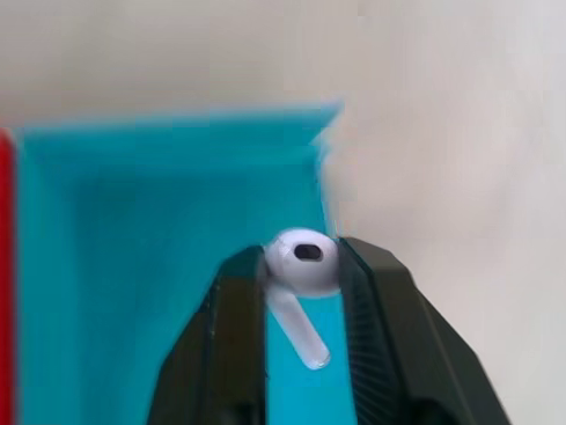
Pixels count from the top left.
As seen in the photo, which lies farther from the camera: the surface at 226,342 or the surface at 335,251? surface at 335,251
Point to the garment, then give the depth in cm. Not found
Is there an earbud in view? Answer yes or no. Yes
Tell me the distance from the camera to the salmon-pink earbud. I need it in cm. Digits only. Not visible
